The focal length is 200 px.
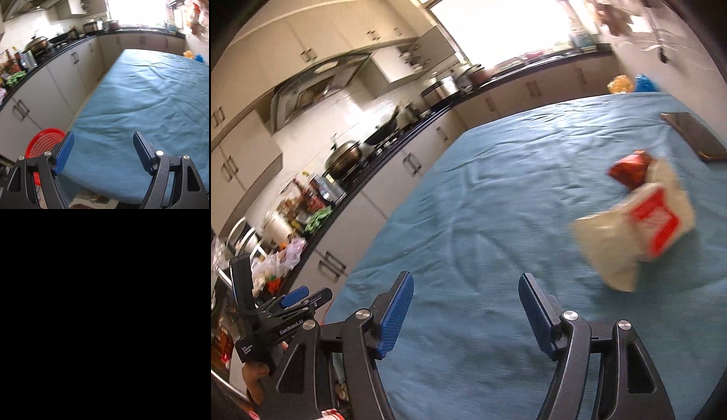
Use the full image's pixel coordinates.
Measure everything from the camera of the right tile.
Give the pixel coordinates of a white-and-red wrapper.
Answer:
(637, 230)

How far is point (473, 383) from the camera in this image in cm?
11.8

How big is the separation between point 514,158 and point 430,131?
1.206m

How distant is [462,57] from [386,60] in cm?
79.7

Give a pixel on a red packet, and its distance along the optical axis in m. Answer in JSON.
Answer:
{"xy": [630, 170], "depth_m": 0.144}

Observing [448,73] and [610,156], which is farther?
[448,73]

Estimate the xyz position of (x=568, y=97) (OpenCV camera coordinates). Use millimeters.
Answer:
(747, -915, 1071)

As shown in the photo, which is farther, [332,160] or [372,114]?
[372,114]

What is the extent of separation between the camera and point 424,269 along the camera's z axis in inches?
9.79

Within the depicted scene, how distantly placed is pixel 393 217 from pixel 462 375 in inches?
14.42

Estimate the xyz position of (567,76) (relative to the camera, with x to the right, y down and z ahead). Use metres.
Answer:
(0.714, -1.021, 0.965)

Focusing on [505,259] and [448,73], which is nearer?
[505,259]

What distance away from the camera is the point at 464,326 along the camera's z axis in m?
0.162

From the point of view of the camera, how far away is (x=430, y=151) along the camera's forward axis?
134.1 cm

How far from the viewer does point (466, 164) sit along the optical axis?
423mm

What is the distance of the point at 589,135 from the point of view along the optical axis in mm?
263

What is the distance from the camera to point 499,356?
126mm

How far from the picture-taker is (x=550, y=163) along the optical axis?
266 millimetres

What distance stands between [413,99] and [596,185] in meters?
2.260
